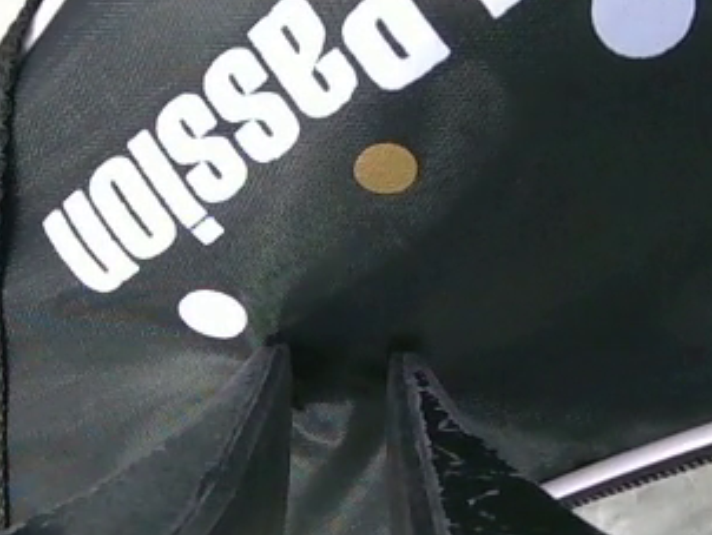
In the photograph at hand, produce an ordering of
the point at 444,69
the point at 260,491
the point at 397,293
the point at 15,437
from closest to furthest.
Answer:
the point at 260,491 < the point at 444,69 < the point at 397,293 < the point at 15,437

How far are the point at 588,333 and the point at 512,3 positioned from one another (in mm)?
53

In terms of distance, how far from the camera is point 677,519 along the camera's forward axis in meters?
0.19

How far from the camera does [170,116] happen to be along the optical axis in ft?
0.46

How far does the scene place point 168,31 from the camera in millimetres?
133

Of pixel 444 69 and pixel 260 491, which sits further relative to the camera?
pixel 444 69

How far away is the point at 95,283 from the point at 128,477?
0.07m

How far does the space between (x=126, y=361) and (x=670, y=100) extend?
10.1 cm

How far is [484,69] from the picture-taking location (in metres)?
0.12

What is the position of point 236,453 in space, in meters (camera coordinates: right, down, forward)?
(-0.012, 0.020, 0.098)

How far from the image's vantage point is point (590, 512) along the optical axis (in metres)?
0.20

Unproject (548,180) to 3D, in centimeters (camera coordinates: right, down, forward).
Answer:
(2.7, -1.2, 13.1)

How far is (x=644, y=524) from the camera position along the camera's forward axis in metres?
0.20

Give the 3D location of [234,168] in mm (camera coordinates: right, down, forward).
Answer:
(-18, -15, 140)

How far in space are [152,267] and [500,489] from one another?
0.08 m

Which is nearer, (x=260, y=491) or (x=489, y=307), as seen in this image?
(x=260, y=491)

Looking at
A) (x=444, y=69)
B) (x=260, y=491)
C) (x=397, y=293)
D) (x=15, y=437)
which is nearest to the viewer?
(x=260, y=491)

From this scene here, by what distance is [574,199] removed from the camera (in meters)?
0.13

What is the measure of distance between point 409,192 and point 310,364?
0.123ft

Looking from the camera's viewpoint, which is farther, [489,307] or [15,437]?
[15,437]

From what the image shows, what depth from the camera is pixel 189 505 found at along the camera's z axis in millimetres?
84

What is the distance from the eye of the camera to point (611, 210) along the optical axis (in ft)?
0.43

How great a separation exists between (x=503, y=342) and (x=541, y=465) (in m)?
0.03
